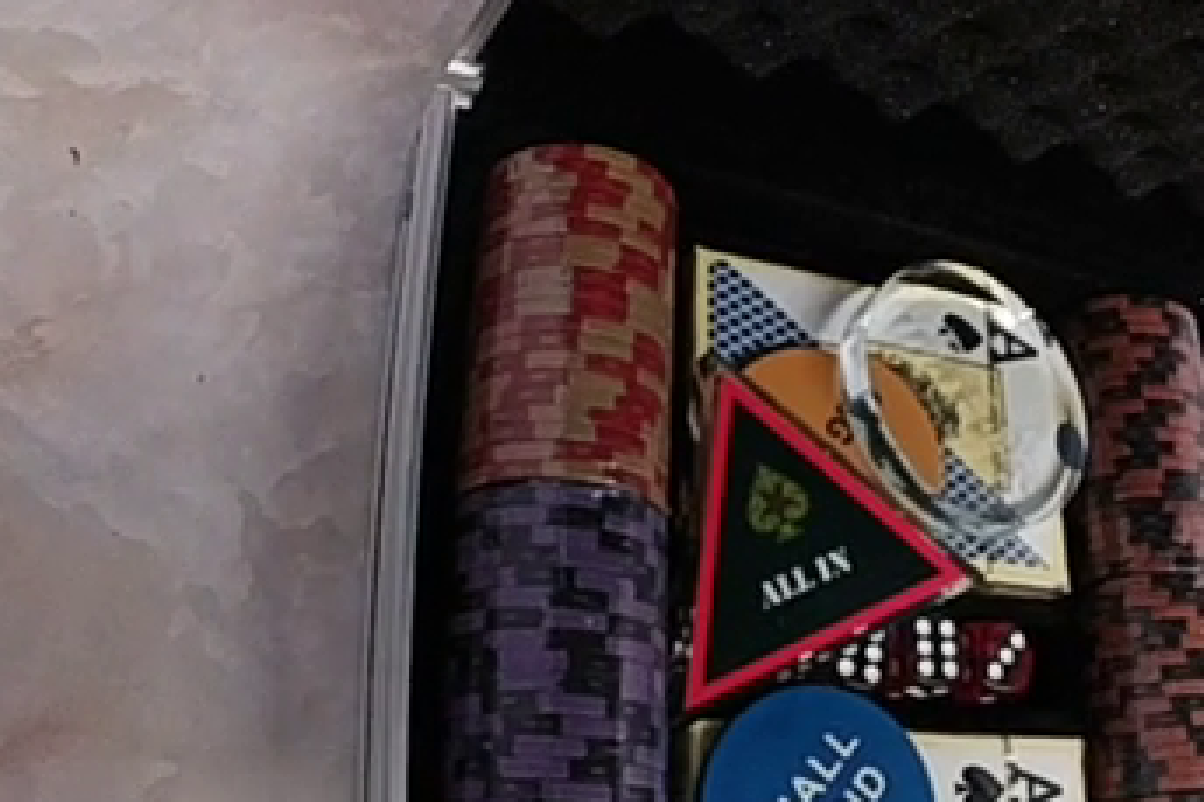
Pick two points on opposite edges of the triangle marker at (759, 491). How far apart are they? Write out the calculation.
Actual size ≈ 5.0 cm
Edge pixels: (715, 393), (829, 645)
Size in the image = √((829 − 715)² + (645 − 393)²) = 277 px
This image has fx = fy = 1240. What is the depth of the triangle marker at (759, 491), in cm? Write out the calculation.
Distance = focal length × actual size ÷ size in the image = 1240 × 5.0 ÷ 277 = 22.4 cm
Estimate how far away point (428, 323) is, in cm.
21.0
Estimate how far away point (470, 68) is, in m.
0.221
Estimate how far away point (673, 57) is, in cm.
23.3
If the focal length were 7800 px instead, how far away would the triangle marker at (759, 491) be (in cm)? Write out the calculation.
Distance = focal length × actual size ÷ size in the image = 7800 × 5.0 ÷ 277 = 140.8 cm
